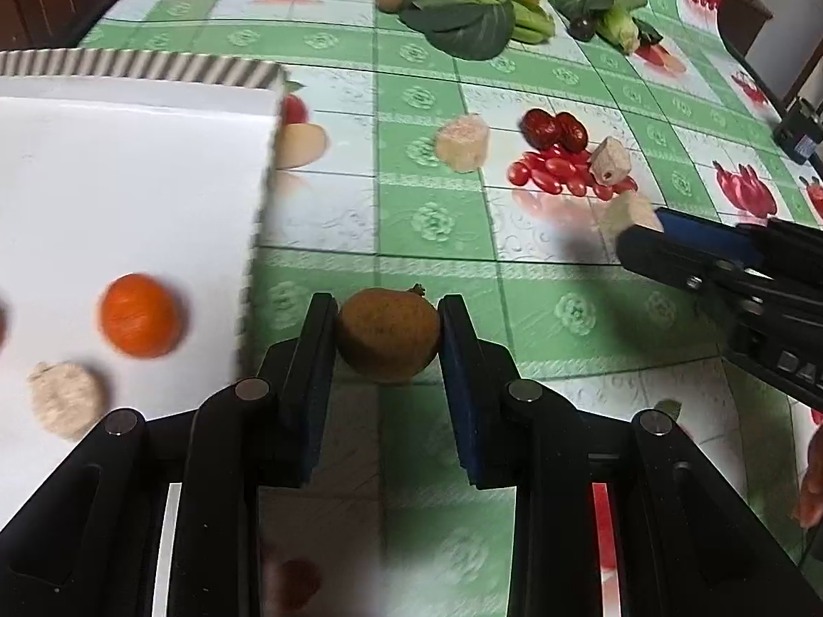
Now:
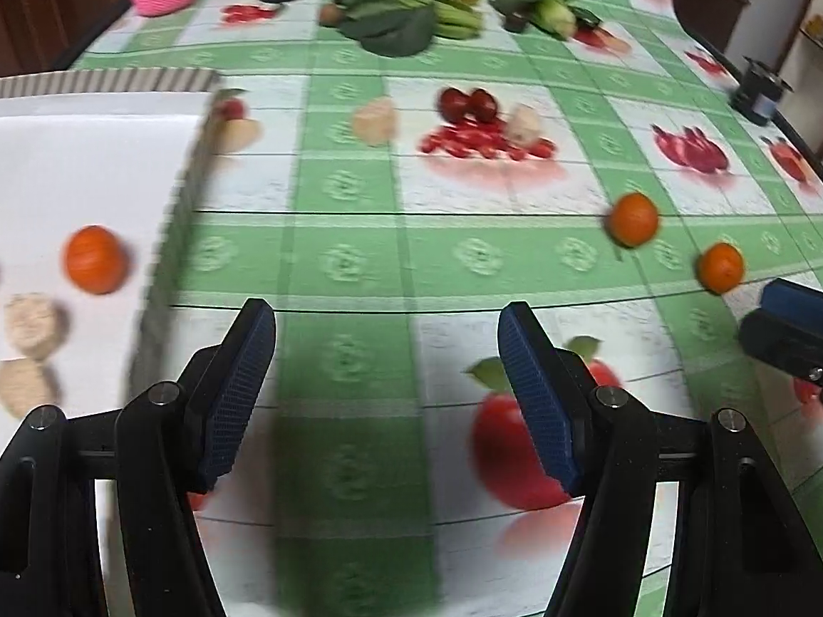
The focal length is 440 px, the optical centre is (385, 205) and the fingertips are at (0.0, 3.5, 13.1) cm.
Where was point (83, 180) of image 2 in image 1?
[109, 192]
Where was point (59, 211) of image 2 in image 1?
[81, 234]
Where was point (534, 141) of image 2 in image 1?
[620, 179]
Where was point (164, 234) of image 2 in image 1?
[247, 282]
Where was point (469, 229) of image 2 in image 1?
[565, 281]
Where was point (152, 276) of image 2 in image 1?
[238, 336]
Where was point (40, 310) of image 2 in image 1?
[77, 387]
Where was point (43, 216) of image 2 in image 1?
[61, 238]
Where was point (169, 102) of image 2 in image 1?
[218, 97]
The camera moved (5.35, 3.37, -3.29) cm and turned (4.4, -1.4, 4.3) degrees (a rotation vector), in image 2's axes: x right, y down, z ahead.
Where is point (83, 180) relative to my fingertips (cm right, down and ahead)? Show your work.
In image 1: (109, 192)
Lens distortion: too large to triangulate
Depth ≈ 22.3 cm
Right of the camera ≈ -18.5 cm
Down from the camera ≈ -1.5 cm
From the fingertips = (right, down, depth) - fingertips = (-18.5, -1.5, 22.3) - (0.0, 3.5, 13.1) = (-18.5, -5.0, 9.2) cm
Between the fingers? no
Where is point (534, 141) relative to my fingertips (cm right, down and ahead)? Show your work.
In image 1: (620, 179)
Lens distortion: too large to triangulate
Depth ≈ 27.6 cm
Right of the camera ≈ 9.8 cm
Down from the camera ≈ -4.2 cm
From the fingertips = (right, down, depth) - fingertips = (9.8, -4.2, 27.6) - (0.0, 3.5, 13.1) = (9.8, -7.7, 14.5) cm
Between the fingers? no
